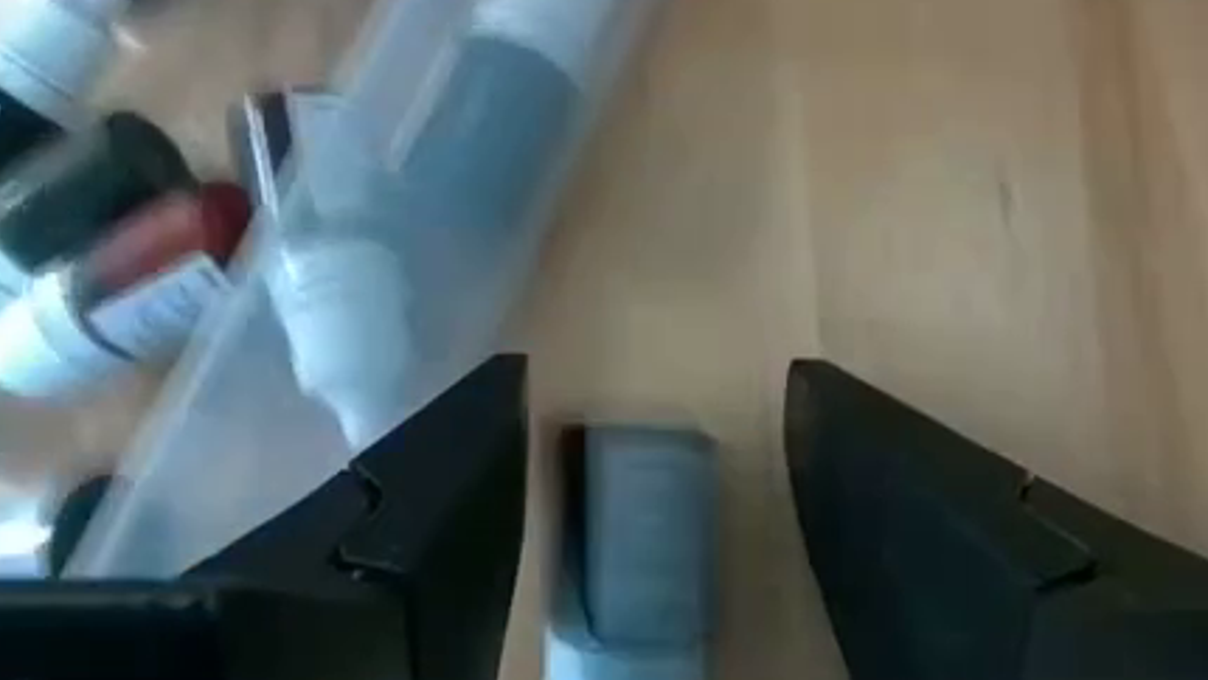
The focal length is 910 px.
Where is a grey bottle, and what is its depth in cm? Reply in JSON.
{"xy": [633, 580], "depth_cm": 10.2}
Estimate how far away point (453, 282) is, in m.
0.122
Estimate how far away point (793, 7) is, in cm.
13.8
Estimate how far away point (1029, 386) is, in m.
0.110
